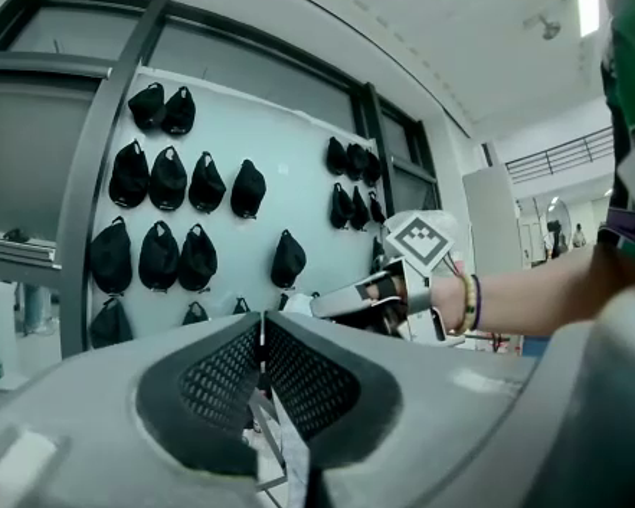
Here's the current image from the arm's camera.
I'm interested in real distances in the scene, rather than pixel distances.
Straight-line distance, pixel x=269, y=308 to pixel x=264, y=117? 39 inches
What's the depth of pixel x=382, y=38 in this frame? 48 inches
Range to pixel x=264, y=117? 39 inches
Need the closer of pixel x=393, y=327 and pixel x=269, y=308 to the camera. Pixel x=393, y=327
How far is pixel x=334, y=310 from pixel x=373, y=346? 7 inches
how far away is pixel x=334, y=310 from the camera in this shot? 11 inches
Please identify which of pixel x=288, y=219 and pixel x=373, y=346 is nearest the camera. Pixel x=373, y=346
